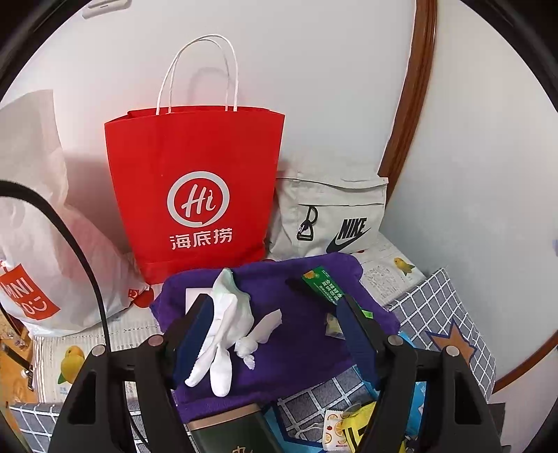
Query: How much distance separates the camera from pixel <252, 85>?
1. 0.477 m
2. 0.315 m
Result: 2
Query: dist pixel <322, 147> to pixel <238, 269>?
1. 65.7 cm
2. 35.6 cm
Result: 2
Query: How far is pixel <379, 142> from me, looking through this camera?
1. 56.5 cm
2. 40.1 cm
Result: 1
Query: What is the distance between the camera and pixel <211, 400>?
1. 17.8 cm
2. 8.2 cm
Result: 1
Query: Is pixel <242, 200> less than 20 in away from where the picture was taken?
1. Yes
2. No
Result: 1
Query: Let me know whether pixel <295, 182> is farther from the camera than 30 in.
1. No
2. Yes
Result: 1
